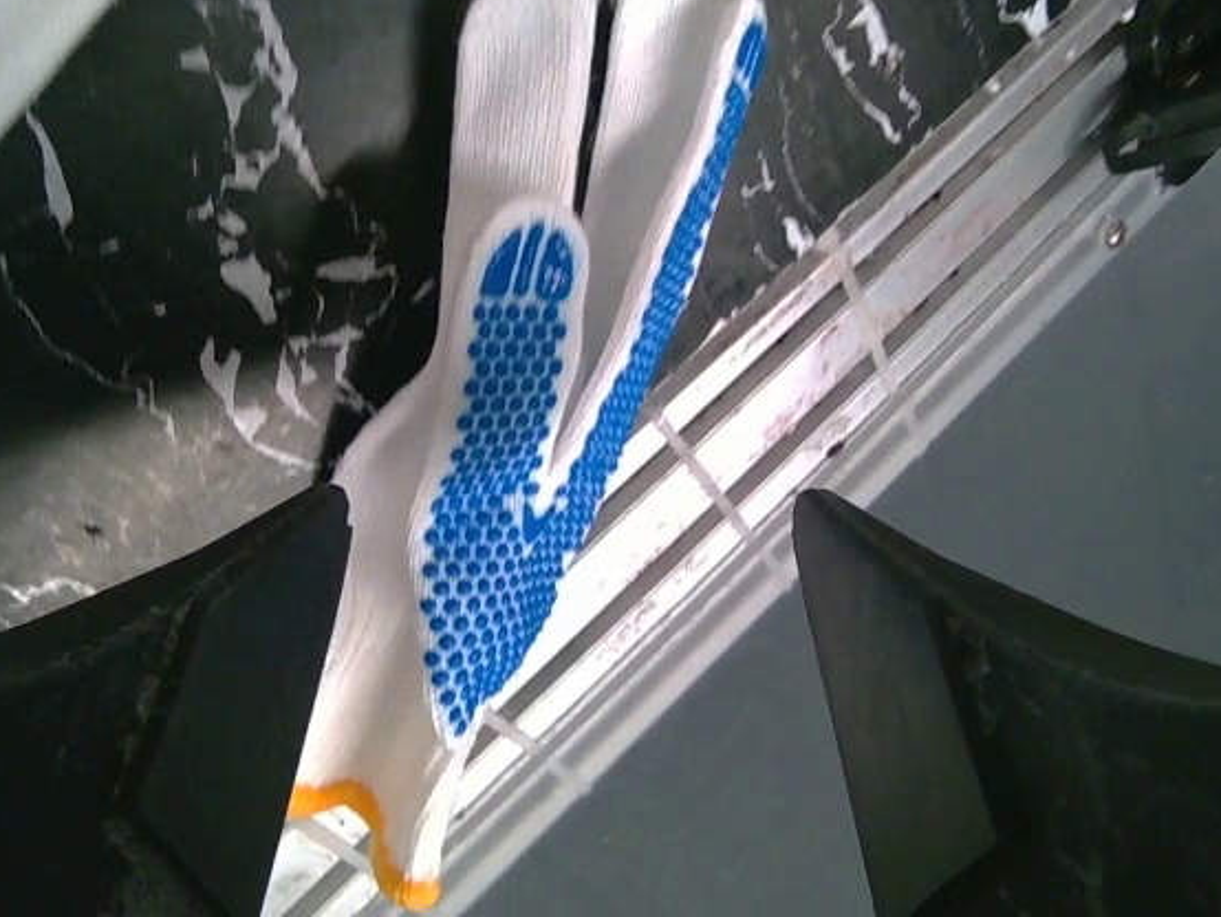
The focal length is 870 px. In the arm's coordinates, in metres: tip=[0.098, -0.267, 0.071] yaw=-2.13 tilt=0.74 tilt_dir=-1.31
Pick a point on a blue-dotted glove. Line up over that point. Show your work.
Blue-dotted glove: pixel (527, 433)
Where the gripper would land: (497, 447)
Gap right in the image ≈ 0.007 m
Gap up in the image ≈ 0.002 m
Image right, in the arm's axes = (cos(yaw), sin(yaw)) = (cos(-2.13), sin(-2.13)) = (-0.531, -0.848)
Image up, in the arm's axes = (-sin(yaw), cos(yaw)) = (0.848, -0.531)
Move = gap right * image right + gap up * image up = 0.007 * (-0.531, -0.848) + 0.002 * (0.848, -0.531) = (-0.002, -0.007) m
Goal = tip + move = (0.098, -0.267) + (-0.002, -0.007) = (0.096, -0.274) m
Length of the move = sqrt((-0.002)^2 + (-0.007)^2) = 0.007 m
Already lined up (within 0.02 m)? 0.007 < 0.02, so yes
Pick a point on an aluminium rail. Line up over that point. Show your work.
Aluminium rail: pixel (922, 281)
Where the gripper would land: (497, 447)
Gap right in the image ≈ 0.163 m
Gap up in the image ≈ 0.009 m
Image right, in the arm's axes = (cos(yaw), sin(yaw)) = (cos(-2.13), sin(-2.13)) = (-0.531, -0.848)
Image up, in the arm's axes = (-sin(yaw), cos(yaw)) = (0.848, -0.531)
Move = gap right * image right + gap up * image up = 0.163 * (-0.531, -0.848) + 0.009 * (0.848, -0.531) = (-0.079, -0.143) m
Goal = tip + move = (0.098, -0.267) + (-0.079, -0.143) = (0.019, -0.410) m
Length of the move = sqrt((-0.079)^2 + (-0.143)^2) = 0.163 m
Already lined up (within 0.02 m)? 0.163 >= 0.02, so no
